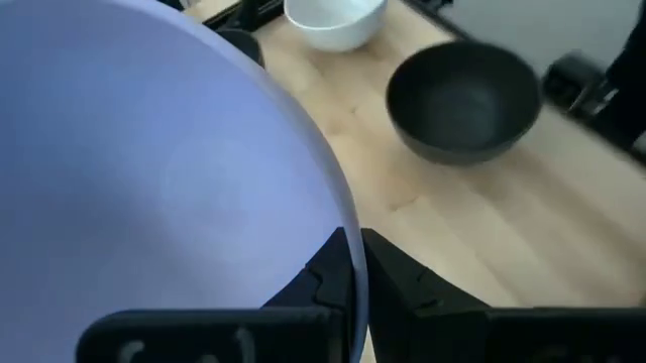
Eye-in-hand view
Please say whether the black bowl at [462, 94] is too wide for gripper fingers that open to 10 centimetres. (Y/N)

Y

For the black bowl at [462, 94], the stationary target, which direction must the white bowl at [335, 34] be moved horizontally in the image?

Right

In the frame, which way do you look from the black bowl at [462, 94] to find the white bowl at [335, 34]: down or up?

Up

